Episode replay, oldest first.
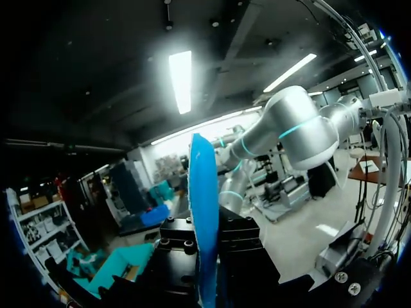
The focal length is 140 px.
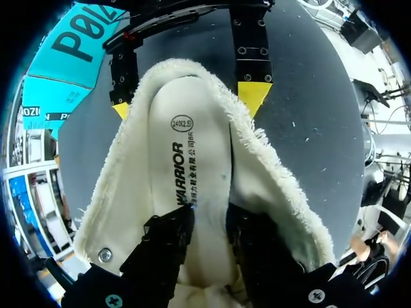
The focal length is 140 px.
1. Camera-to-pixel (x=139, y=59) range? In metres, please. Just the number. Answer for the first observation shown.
1.74
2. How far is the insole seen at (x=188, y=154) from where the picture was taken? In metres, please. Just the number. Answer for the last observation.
0.09
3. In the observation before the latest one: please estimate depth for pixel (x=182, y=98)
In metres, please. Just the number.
2.41
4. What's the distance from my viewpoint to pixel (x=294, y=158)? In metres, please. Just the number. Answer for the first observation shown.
0.25
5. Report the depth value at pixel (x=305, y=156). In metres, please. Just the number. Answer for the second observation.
0.10
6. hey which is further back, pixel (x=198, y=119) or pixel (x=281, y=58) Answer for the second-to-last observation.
pixel (x=198, y=119)
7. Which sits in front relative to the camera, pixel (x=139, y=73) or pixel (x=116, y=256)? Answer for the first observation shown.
pixel (x=116, y=256)
